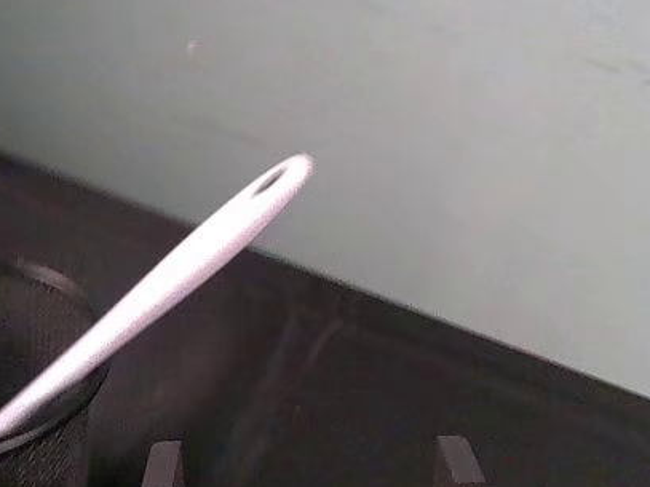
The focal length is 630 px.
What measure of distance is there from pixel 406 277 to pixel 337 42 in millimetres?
289

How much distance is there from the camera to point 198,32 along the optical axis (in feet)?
2.33

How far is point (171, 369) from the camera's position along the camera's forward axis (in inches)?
13.35

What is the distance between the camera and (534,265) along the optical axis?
2.377 ft

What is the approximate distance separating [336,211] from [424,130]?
0.478 ft

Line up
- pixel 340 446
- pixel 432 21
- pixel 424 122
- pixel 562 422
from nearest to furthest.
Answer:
pixel 340 446 → pixel 562 422 → pixel 432 21 → pixel 424 122

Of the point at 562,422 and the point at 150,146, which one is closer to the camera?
the point at 562,422

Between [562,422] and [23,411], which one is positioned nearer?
[23,411]

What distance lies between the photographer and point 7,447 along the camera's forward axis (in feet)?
0.50

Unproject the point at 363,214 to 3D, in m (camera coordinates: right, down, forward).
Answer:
(0.044, -0.035, 0.754)

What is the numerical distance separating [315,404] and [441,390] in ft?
0.25

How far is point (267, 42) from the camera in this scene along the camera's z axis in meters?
0.69

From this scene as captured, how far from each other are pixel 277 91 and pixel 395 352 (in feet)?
1.38

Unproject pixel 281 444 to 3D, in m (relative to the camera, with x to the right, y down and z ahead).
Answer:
(-0.022, 0.100, 0.315)

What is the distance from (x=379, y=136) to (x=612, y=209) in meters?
0.25

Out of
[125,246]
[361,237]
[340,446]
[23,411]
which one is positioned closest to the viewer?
[23,411]

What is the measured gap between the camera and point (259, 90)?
28.40 inches

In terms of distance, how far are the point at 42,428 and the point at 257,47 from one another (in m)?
0.61

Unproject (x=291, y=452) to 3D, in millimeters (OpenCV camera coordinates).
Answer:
(-17, 103, 312)

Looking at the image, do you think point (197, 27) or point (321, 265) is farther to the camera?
point (321, 265)

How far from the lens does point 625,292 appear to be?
0.71 m

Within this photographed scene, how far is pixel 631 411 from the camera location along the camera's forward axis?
38.8cm

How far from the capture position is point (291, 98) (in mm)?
716
